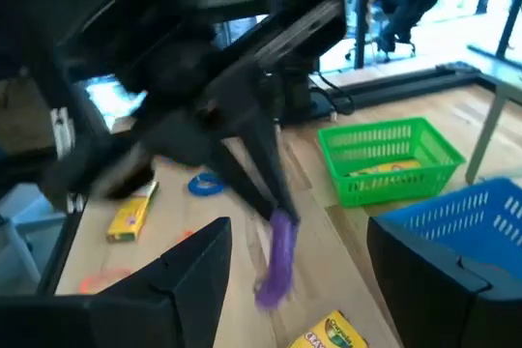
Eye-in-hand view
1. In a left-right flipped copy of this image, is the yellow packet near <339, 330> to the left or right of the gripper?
Left
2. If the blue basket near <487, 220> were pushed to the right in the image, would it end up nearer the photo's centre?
No
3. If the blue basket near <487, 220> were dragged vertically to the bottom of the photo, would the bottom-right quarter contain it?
Yes
